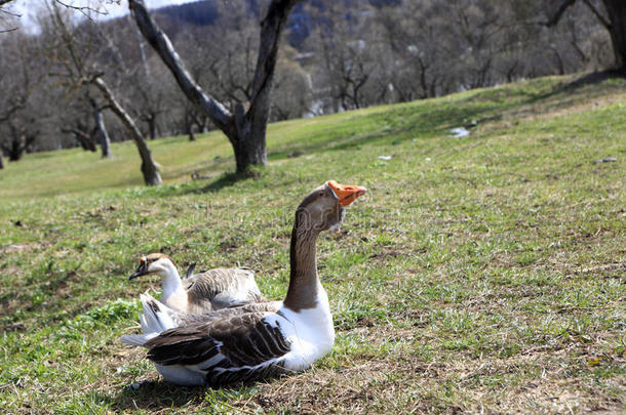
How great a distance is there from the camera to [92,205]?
40.5 ft

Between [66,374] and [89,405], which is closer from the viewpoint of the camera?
[89,405]

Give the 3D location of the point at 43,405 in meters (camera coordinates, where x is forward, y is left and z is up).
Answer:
(3.95, 2.22, -1.63)

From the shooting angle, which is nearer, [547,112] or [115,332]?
[115,332]

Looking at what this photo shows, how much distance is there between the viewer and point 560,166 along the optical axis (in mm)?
10156

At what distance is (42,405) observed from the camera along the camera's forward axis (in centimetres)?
395

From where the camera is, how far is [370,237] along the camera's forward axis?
298 inches

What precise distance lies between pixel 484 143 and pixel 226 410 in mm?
12410

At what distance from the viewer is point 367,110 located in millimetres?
36906

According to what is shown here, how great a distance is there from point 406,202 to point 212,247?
3799mm

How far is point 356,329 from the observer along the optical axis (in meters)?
4.62

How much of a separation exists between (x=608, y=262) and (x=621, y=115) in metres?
11.0

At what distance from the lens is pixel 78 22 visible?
89.1 feet

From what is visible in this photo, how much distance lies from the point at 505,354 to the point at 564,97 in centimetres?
1936

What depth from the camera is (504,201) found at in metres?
8.38

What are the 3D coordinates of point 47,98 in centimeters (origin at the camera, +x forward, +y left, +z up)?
(5088, 2821, 1157)

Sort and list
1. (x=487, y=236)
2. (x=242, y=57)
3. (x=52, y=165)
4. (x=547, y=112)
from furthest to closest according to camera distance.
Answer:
(x=242, y=57)
(x=52, y=165)
(x=547, y=112)
(x=487, y=236)

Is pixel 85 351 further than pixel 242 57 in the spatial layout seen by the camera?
No

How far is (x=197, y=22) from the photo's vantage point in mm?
47875

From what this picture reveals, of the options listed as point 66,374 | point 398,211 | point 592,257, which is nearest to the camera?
point 66,374

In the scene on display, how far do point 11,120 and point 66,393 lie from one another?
5257 centimetres

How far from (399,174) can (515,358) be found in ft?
28.0

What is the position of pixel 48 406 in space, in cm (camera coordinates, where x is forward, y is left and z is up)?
(389, 215, -162)
